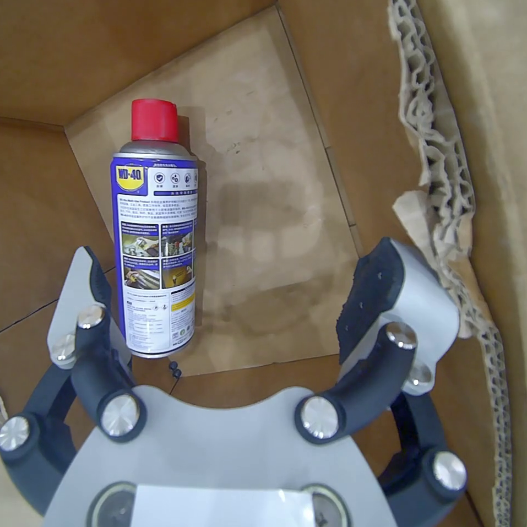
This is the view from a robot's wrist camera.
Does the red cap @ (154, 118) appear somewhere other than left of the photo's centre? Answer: No
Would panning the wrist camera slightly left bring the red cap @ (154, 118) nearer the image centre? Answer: Yes
